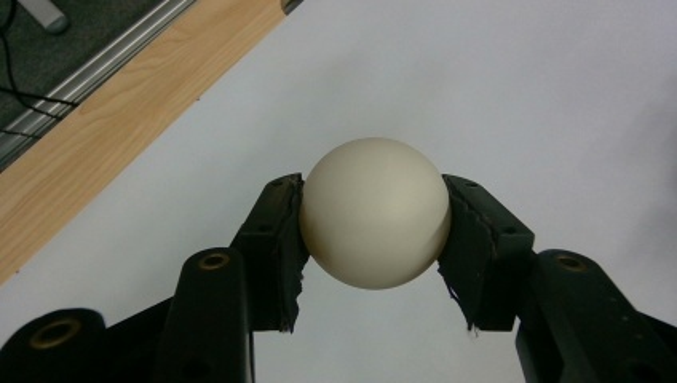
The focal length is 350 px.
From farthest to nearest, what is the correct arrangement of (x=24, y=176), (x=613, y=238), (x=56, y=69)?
1. (x=56, y=69)
2. (x=24, y=176)
3. (x=613, y=238)

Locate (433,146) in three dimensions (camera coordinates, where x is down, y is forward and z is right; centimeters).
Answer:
(-3.9, 29.4, 8.0)

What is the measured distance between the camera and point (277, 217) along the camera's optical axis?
0.083 meters

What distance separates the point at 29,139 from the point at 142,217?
1.018m

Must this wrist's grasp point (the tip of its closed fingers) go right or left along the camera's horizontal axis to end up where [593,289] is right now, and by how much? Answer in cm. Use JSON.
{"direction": "right", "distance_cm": 3.6}

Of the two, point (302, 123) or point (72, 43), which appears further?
point (72, 43)

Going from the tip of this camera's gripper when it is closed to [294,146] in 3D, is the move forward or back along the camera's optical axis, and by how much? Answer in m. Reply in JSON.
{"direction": "forward", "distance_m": 0.182}

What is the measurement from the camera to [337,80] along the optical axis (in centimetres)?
31.0

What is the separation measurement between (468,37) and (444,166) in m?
0.130

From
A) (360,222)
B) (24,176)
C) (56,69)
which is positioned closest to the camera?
(360,222)

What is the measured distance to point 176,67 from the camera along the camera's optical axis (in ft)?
1.116

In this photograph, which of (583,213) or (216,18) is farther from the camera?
(216,18)

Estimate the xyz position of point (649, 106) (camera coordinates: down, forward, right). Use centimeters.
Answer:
(-7.5, 30.1, 27.1)

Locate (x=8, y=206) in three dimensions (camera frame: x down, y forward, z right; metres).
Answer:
(0.013, 0.309, -0.296)

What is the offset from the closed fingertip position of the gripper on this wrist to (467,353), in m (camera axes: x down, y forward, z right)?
(0.112, 0.140, 0.085)

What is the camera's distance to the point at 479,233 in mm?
79

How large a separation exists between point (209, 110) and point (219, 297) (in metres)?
0.275

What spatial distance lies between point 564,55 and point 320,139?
0.236 meters

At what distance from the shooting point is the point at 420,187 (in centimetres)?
8.9

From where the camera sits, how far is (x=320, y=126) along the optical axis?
299 mm

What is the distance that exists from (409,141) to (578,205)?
0.146 m

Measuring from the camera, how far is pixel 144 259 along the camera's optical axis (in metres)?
0.273

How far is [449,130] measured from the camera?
0.297 meters

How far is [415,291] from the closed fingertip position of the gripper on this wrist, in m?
0.174

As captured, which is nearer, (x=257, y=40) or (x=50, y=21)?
(x=257, y=40)

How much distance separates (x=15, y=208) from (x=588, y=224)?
0.492 meters

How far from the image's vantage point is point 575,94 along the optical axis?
0.304m
